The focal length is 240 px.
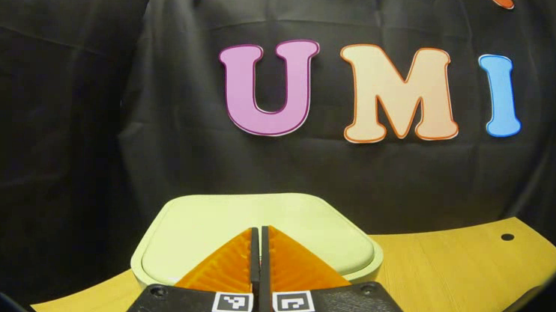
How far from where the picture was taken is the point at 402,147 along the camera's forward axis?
59.2cm

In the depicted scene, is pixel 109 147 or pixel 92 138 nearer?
pixel 92 138

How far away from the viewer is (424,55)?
20.50 inches

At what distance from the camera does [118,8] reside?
1.562 feet

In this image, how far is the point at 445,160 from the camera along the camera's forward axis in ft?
1.865

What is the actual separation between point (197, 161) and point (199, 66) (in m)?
0.351

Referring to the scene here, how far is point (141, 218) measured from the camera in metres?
0.780

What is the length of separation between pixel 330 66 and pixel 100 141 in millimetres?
713

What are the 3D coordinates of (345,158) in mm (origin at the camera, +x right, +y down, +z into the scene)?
(182, 11, 635)

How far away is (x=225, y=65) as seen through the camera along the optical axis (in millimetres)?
651

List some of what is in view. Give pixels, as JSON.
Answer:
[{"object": "pale green garbage bin", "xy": [203, 235]}]

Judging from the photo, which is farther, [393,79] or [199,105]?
[199,105]

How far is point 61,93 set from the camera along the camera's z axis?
14.94 inches

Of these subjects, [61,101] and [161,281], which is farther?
[61,101]

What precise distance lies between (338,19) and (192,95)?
52.0cm

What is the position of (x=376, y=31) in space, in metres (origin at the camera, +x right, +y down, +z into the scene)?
(0.284, -0.376, 0.540)

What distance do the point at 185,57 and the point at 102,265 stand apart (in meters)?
0.864

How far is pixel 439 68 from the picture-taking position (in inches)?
20.38
